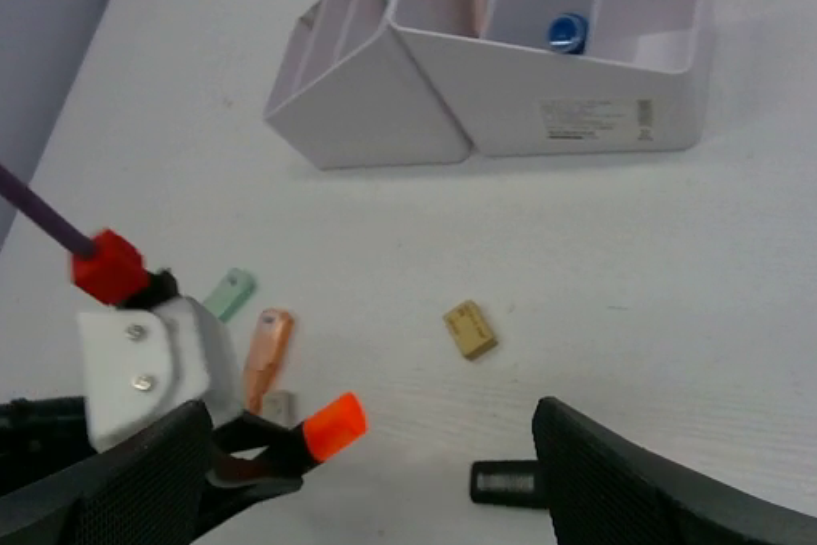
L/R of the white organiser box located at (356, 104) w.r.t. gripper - Left
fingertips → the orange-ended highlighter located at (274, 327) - 0.33m
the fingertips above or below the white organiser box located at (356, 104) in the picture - Below
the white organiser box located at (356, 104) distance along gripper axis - 0.29m
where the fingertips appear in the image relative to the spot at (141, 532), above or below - Above
